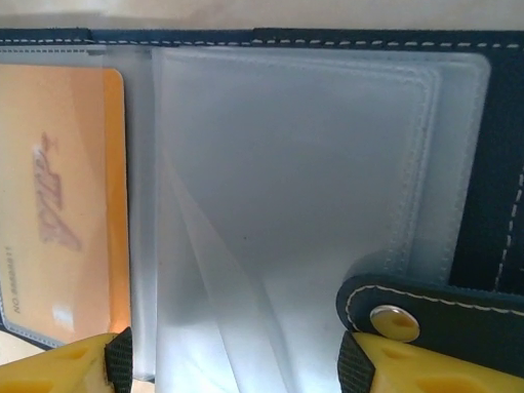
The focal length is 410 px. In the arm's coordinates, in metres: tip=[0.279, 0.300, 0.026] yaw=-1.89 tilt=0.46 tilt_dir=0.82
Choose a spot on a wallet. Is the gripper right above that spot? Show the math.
Wallet: pixel (510, 155)
Where the gripper would land: (246, 338)
Offset right in the image ≈ 0.049 m
Offset up in the image ≈ 0.047 m
Image right, in the arm's axes = (cos(yaw), sin(yaw)) = (cos(-1.89), sin(-1.89)) = (-0.314, -0.949)
Image up, in the arm's axes = (-sin(yaw), cos(yaw)) = (0.949, -0.314)
Move = offset right × image right + offset up × image up = 0.049 × (-0.314, -0.949) + 0.047 × (0.949, -0.314) = (0.029, -0.061) m
Target = tip + move = (0.279, 0.300) + (0.029, -0.061) = (0.308, 0.239) m
Length of the move = √(0.029² + (-0.061)²) = 0.068 m
Lined up (within 0.02 m)? 0.068 ≥ 0.02, so no
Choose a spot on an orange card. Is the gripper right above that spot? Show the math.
Orange card: pixel (49, 207)
Where the gripper would land: (246, 338)
Offset right in the image ≈ -0.062 m
Offset up in the image ≈ 0.026 m
Image right, in the arm's axes = (cos(yaw), sin(yaw)) = (cos(-1.89), sin(-1.89)) = (-0.314, -0.949)
Image up, in the arm's axes = (-sin(yaw), cos(yaw)) = (0.949, -0.314)
Move = offset right × image right + offset up × image up = -0.062 × (-0.314, -0.949) + 0.026 × (0.949, -0.314) = (0.044, 0.051) m
Target = tip + move = (0.279, 0.300) + (0.044, 0.051) = (0.323, 0.351) m
Length of the move = √(0.044² + 0.051²) = 0.067 m
Lined up (within 0.02 m)? 0.067 ≥ 0.02, so no
